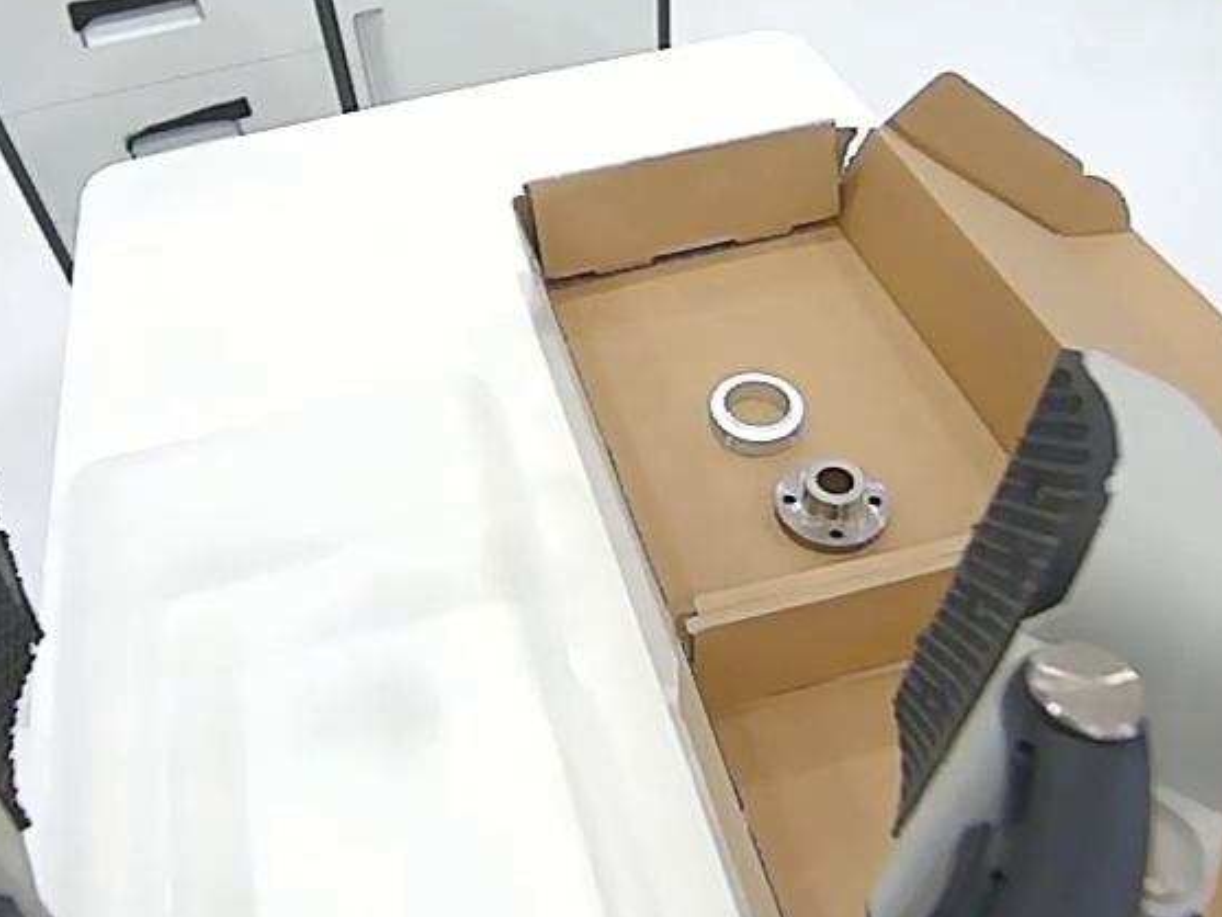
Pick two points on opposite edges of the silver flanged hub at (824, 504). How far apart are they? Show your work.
Real size ≈ 5.6 cm
Endpoints: (775, 504), (887, 504)
Size in pixels = 887 - 775 = 112 px
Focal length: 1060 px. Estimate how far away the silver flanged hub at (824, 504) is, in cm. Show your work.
Depth = focal length · real size / size in pixels = 1060 · 5.6 / 112 = 53.0 cm
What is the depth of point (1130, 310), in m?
0.69
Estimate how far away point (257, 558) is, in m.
0.55
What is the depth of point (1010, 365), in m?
0.55
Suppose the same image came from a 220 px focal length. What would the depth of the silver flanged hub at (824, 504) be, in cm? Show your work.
Depth = focal length · real size / size in pixels = 220 · 5.6 / 112 = 11.0 cm
